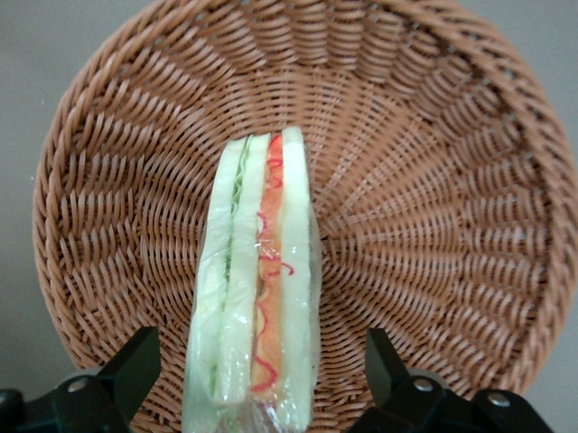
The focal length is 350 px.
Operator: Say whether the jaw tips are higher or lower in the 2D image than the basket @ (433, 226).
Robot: The jaw tips are lower in the 2D image.
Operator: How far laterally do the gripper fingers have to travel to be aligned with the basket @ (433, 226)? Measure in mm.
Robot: 101 millimetres to the right, more or less.
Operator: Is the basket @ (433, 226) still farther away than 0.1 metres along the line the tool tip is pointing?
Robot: No
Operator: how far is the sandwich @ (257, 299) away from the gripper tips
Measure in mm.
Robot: My estimate: 30 millimetres.
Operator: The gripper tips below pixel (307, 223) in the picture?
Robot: Yes.
